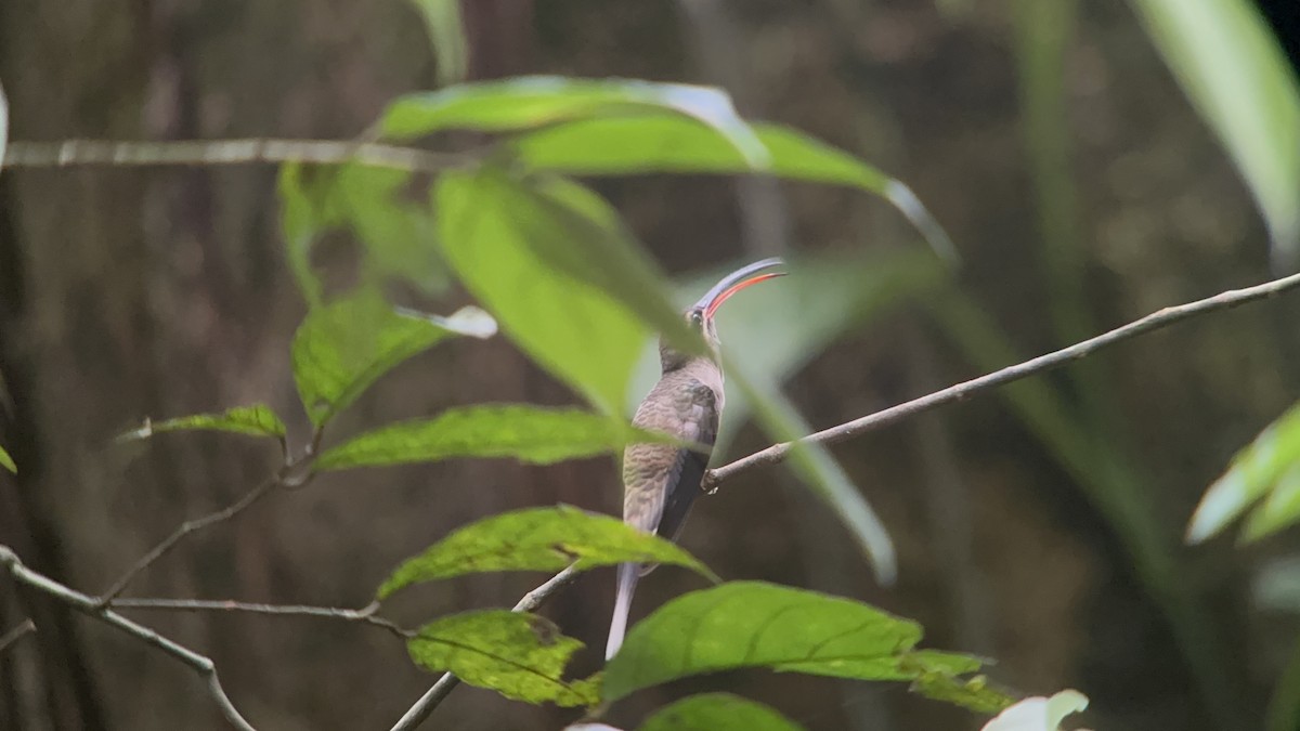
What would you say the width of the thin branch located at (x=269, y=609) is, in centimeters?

0.4

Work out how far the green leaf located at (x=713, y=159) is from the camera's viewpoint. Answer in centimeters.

40.0

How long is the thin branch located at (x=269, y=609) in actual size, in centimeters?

11.0

